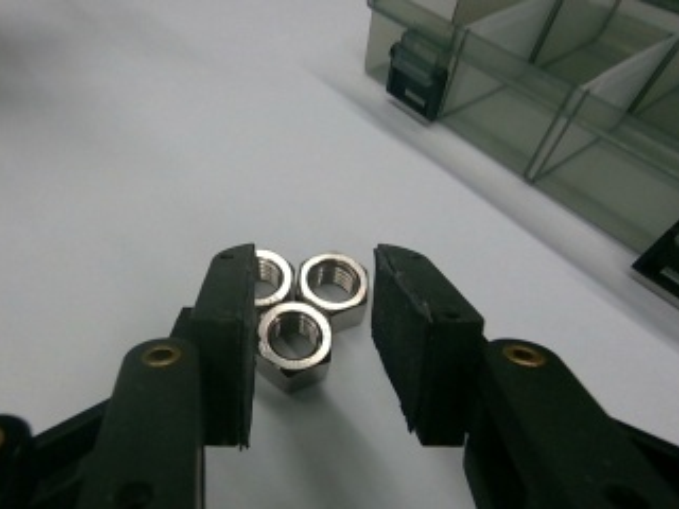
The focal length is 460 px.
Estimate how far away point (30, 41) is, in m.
0.243
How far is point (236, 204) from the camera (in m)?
0.170
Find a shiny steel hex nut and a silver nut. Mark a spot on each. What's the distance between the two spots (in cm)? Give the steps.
Shiny steel hex nut: pixel (276, 270), depth ≈ 13.8 cm
Silver nut: pixel (291, 321), depth ≈ 12.2 cm
Offset in the image plane ≈ 1.3 cm
Depth offset = 13.8 - 12.2 = 1.6 cm
Straight-line distance = sqrt(offset in the image plane^2 + depth offset^2) = sqrt(1.3^2 + 1.6^2) = 2.1 cm
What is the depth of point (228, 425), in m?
0.070
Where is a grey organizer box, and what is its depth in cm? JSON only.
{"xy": [529, 71], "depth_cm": 15.3}
